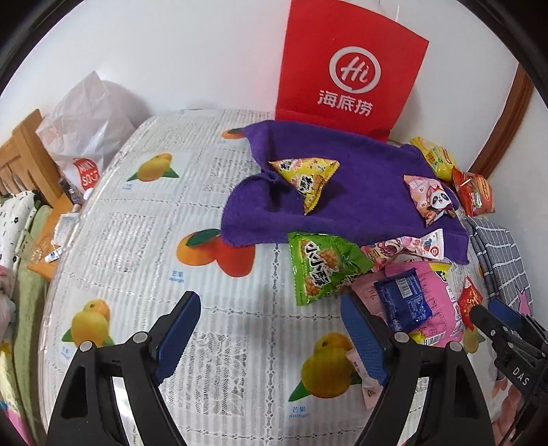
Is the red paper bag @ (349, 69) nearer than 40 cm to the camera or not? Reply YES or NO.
YES
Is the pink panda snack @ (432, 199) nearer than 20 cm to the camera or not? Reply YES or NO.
NO
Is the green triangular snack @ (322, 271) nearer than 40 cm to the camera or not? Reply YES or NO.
YES
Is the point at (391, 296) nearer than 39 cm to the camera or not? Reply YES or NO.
YES
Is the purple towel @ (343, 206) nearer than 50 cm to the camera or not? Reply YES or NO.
YES
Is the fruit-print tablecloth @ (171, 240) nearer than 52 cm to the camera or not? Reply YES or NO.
YES
